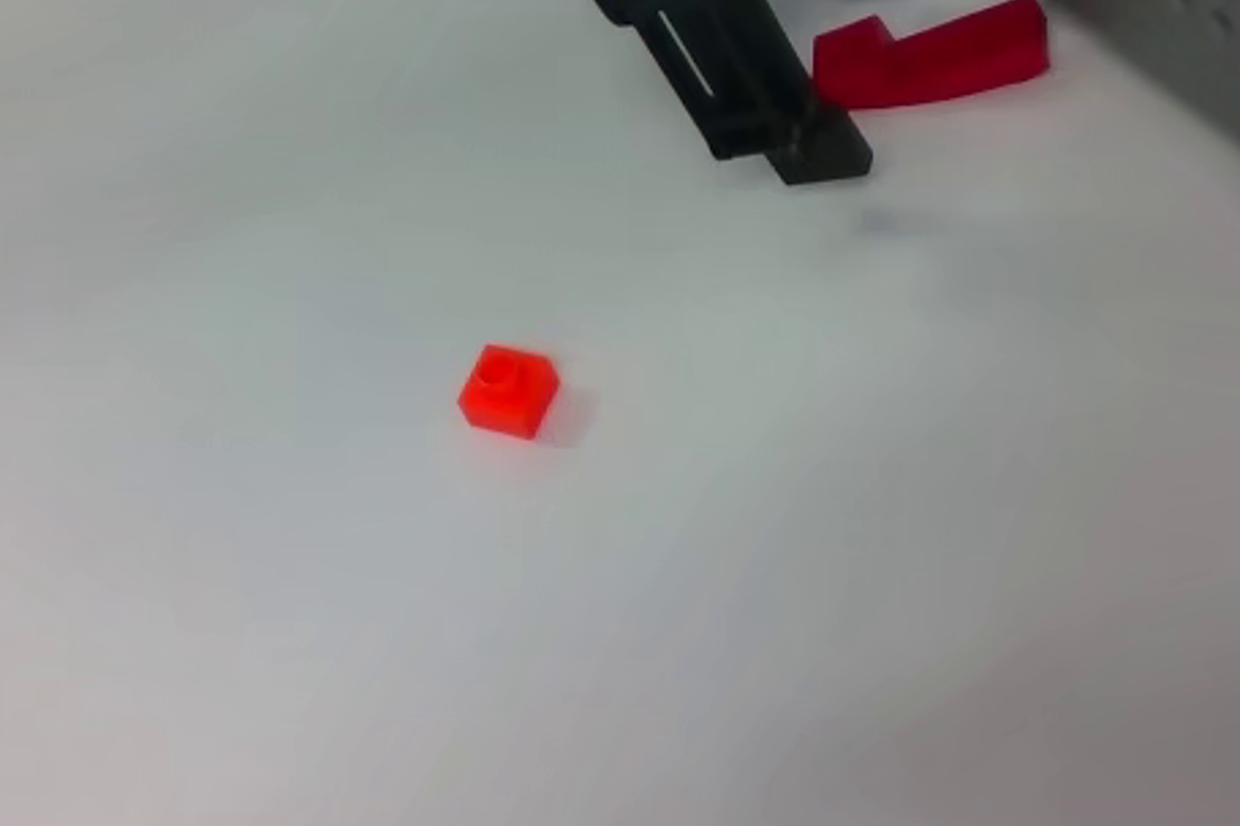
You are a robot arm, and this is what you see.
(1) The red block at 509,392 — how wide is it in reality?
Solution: Maybe 1.9 cm.
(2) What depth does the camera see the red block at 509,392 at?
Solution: Around 34.4 cm.
